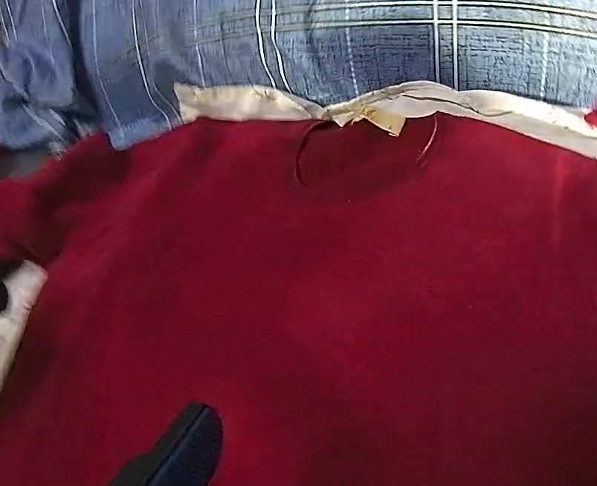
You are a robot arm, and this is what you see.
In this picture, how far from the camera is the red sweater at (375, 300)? Approximately 21.0cm.
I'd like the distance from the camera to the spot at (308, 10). Looks like 37.3cm.
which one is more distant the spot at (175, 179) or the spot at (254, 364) Farther: the spot at (175, 179)
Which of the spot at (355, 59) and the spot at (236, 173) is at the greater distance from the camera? I'd go with the spot at (355, 59).
